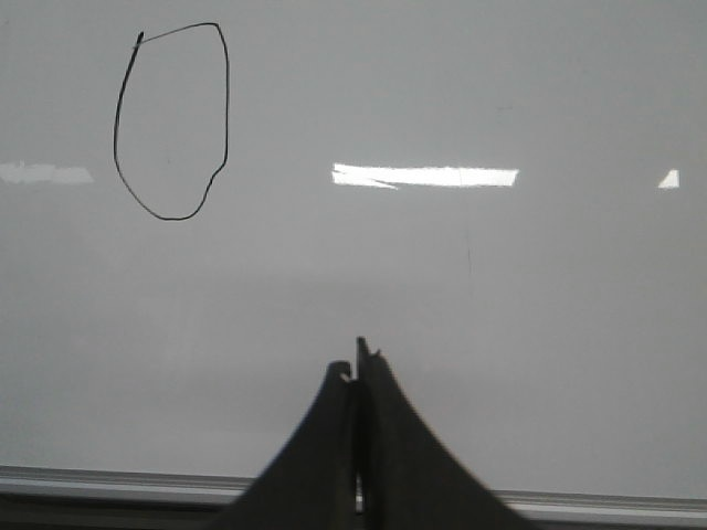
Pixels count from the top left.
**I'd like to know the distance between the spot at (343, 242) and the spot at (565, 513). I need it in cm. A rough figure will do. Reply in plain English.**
It's about 23 centimetres.

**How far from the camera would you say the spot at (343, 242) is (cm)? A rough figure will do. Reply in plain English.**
I'd estimate 35 centimetres.

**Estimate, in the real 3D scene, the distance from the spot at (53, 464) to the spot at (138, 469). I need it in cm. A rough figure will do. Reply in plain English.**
About 6 centimetres apart.

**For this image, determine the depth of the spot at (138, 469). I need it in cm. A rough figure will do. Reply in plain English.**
I'd estimate 37 centimetres.

